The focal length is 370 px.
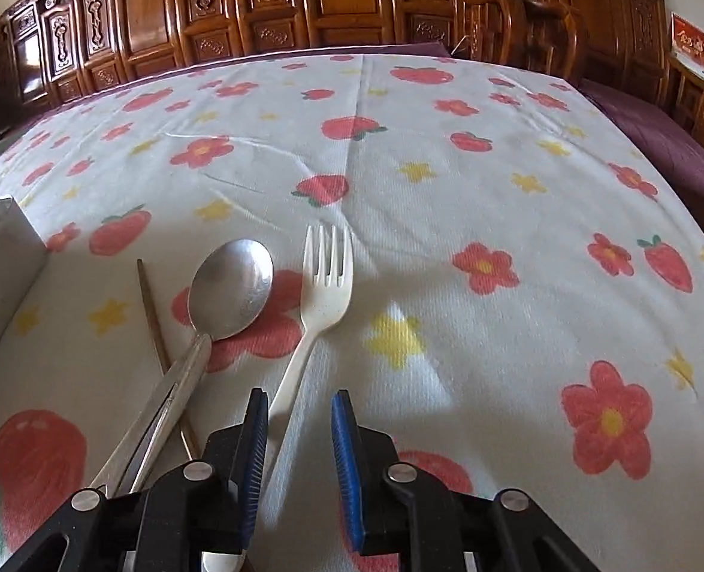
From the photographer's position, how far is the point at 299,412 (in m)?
0.13

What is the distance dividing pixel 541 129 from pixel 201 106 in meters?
0.36

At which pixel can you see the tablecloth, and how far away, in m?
(420, 159), 0.253 m

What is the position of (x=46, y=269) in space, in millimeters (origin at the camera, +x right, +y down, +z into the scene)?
(-213, -16, 195)

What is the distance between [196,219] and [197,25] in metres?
1.18

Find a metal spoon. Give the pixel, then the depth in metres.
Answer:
[235,285], 0.160 metres

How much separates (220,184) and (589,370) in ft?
0.81

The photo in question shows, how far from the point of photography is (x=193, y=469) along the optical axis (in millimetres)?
71

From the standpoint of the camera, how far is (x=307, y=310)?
0.534 feet

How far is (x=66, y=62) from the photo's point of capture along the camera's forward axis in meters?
0.97

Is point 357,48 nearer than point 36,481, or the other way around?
point 36,481

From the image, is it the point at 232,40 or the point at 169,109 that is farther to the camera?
the point at 232,40

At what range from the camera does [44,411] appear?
126 millimetres

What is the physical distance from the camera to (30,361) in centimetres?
14.5

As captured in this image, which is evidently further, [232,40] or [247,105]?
[232,40]

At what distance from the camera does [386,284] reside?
174 mm

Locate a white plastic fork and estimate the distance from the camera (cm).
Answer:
[319,291], 16.7 cm

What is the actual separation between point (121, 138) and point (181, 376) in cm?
34.3

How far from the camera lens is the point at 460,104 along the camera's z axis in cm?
33.1

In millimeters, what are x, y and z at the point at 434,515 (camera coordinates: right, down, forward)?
(18, 46, 63)
